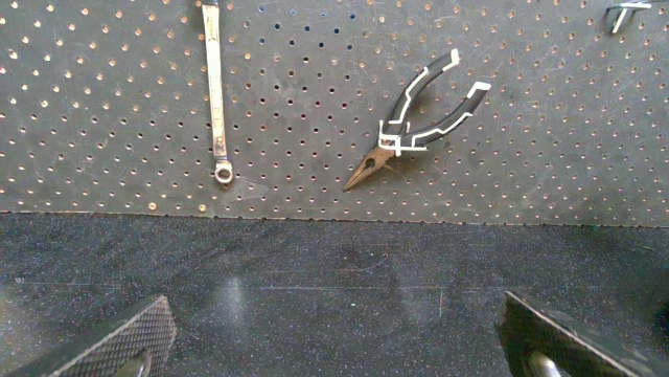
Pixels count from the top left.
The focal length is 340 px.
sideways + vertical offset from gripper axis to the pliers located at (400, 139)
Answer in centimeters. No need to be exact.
right 5 and down 3
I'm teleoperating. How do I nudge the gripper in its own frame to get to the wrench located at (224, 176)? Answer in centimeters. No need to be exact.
left 12, down 7 and forward 24
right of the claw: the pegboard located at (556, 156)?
Yes
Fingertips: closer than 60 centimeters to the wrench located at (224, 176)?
Yes
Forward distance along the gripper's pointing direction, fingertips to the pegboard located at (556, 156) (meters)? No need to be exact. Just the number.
0.29
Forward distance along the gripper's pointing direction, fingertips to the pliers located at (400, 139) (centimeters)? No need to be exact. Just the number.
24
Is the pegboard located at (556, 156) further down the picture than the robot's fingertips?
No
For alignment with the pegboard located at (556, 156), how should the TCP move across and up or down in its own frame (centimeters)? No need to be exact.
right 23 and down 6
